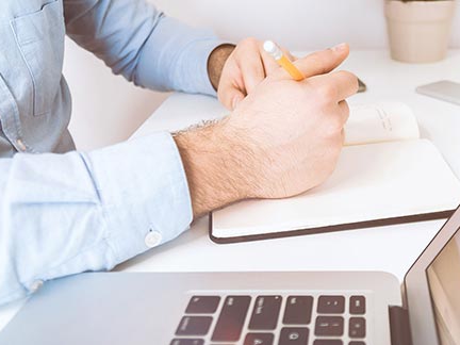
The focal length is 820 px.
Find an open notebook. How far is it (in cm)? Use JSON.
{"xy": [358, 184], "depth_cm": 64.8}
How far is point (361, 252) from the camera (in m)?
0.572
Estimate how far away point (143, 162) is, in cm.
58.8
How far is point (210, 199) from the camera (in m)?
0.610
